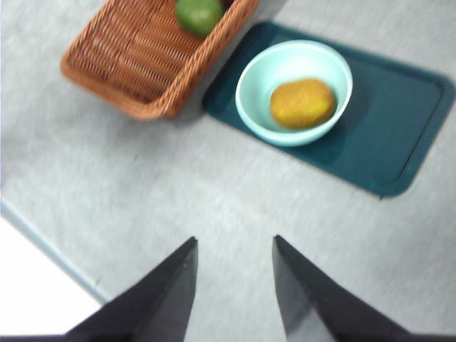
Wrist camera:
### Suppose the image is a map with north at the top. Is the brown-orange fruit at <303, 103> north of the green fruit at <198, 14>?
No.

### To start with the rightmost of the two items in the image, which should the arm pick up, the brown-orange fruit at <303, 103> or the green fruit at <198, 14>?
The brown-orange fruit.

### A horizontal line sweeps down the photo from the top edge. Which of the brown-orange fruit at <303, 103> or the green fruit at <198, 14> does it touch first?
The green fruit.

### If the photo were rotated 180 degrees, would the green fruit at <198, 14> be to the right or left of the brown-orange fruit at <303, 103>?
Right.

